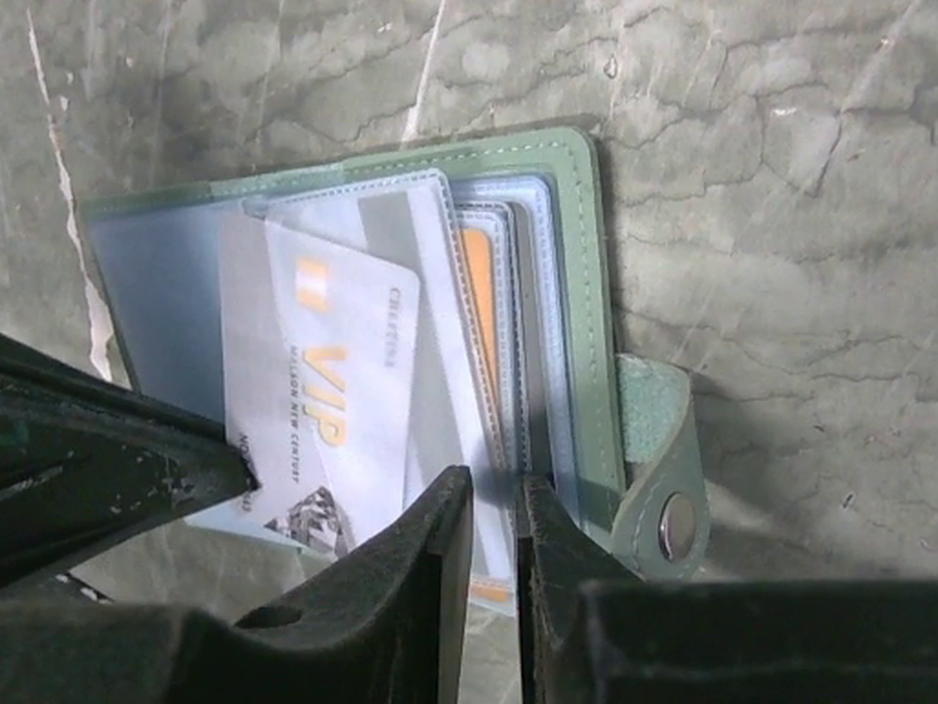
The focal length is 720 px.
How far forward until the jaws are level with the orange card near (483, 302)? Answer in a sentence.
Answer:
Depth-wise, along the approach, the orange card near (483, 302) lies in front of the fingers by 2.0 centimeters.
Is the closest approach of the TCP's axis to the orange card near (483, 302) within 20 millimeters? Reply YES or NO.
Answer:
NO.
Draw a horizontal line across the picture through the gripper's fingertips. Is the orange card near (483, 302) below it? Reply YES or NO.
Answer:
NO.
